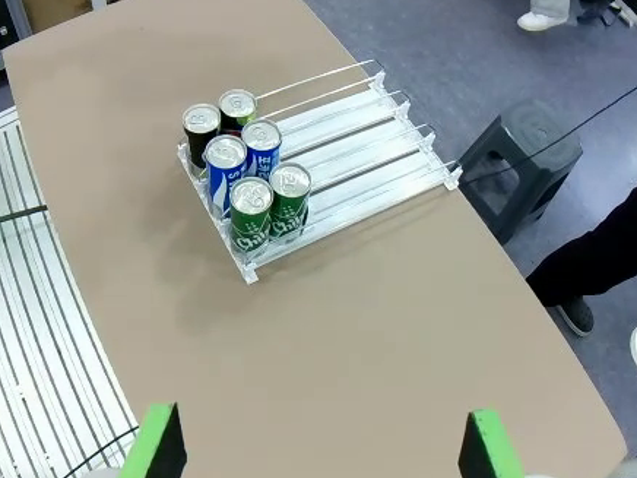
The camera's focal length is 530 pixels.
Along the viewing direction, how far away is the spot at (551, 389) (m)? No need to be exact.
0.70 m

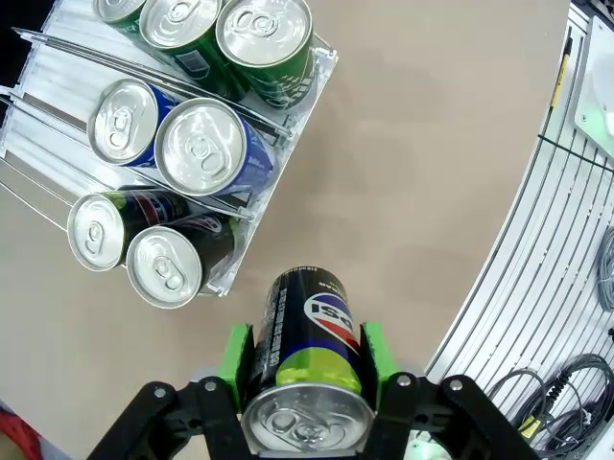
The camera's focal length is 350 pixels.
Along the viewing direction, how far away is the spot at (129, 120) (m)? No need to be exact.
0.17 m

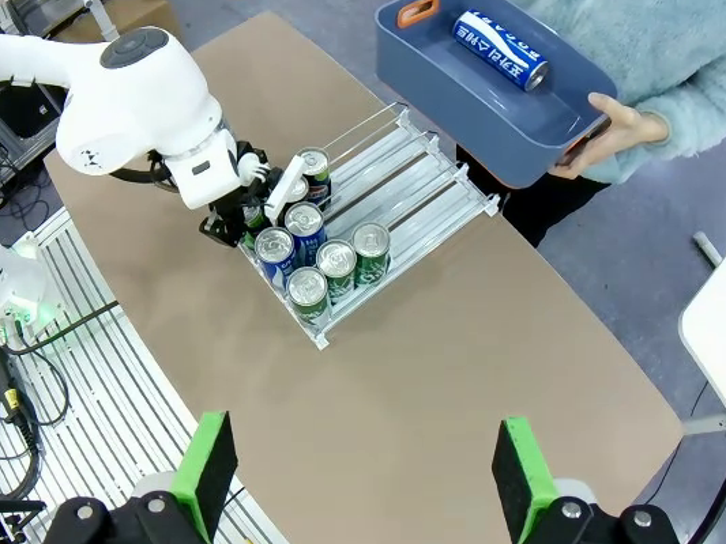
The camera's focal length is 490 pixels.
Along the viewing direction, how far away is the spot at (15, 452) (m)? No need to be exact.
0.77 m

